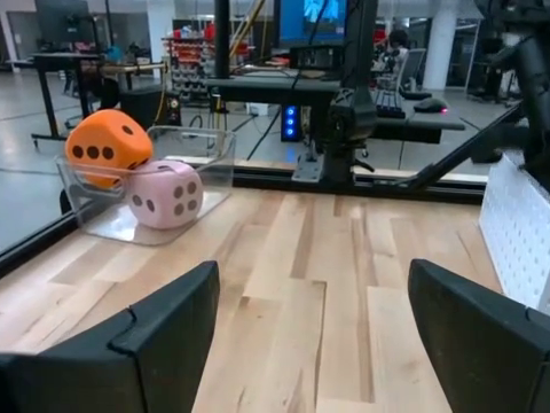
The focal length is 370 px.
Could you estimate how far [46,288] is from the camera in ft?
1.32

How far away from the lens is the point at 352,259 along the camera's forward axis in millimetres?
465

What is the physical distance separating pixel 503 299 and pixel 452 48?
4661mm

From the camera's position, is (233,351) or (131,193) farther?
(131,193)

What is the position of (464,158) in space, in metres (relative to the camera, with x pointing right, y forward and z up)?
(0.313, 0.603, 0.078)

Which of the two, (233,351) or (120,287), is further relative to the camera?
(120,287)

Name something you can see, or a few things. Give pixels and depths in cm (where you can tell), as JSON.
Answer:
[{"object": "pink dotted die", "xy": [166, 193], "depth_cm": 50.6}, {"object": "orange die", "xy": [109, 143], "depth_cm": 48.5}, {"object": "clear bin", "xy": [206, 155]}]

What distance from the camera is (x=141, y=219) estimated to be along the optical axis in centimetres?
52.2

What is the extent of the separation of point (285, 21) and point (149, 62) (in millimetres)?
3970

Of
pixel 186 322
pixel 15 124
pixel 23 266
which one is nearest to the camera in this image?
pixel 186 322

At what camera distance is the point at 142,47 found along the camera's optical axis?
447.0 centimetres

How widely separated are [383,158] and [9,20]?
5477 millimetres

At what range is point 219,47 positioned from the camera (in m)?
1.19

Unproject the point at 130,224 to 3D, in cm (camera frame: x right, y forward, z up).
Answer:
(-20.2, 52.3, -2.5)

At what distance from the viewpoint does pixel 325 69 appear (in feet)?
4.03

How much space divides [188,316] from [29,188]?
138.65 inches

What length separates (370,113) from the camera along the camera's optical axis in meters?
0.61

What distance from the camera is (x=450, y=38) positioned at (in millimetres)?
3929
